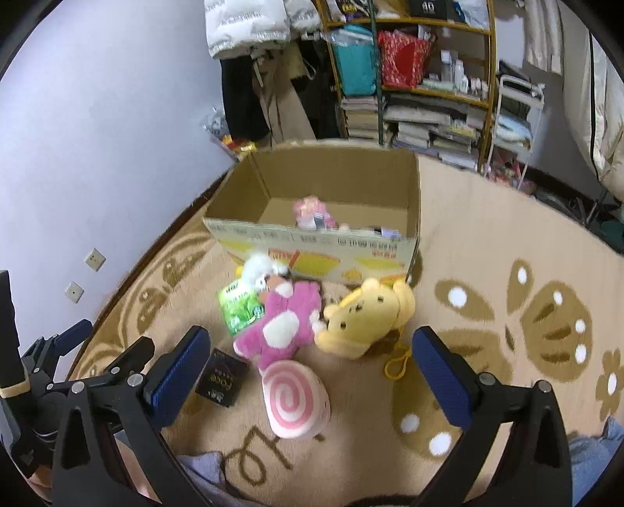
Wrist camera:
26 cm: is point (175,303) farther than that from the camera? Yep
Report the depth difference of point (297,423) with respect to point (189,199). -99.8 cm
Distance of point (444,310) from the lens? 25.8 cm
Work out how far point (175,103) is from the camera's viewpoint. 84.9 cm
